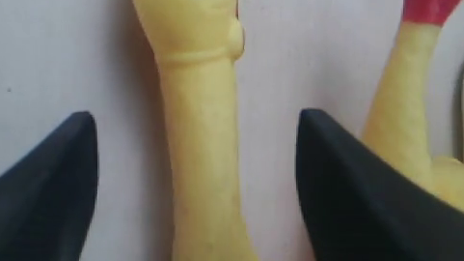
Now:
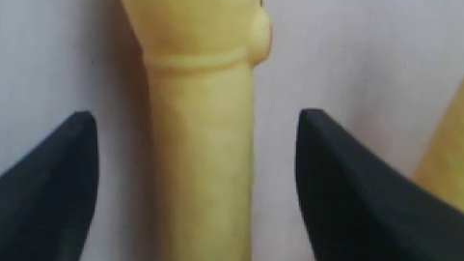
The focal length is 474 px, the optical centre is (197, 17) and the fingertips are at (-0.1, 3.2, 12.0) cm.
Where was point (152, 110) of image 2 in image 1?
[164, 95]
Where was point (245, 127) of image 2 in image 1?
[231, 104]
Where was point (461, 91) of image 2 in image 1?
[385, 73]
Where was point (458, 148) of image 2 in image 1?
[385, 114]
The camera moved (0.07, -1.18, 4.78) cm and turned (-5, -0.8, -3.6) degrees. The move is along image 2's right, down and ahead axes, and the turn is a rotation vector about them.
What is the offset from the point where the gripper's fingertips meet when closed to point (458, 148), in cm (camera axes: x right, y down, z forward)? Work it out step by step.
In image 1: (385, 114)
Lens distortion: small
Corrected for the turn = (385, 114) rotated by (5, 0.8, 3.6) degrees = (385, 84)
Disparity in x = 385 − 458 = -73 px
Pixels from centre = 385 − 197 = 188 px
Depth = (focal length × move right − pixels from centre × move ahead) / disparity = (474 × 0.07 − 188 × 4.78) / (-73) = (33.18 − 898.64) / (-73) = -865.46 / (-73) = 11.9 cm
Right of the camera = (x − centre x) × depth / focal length = (458 − 197) × 11.9 / 474 = 6.6 cm
Down from the camera = (y − centre y) × depth / focal length = (148 − 17) × 11.9 / 474 = 3.3 cm
From the fingertips = (right, down, depth) − fingertips = (6.6, 3.3, 11.9) − (-0.1, 3.2, 12.0) = (6.7, 0.1, -0.1) cm
Between the fingers? no
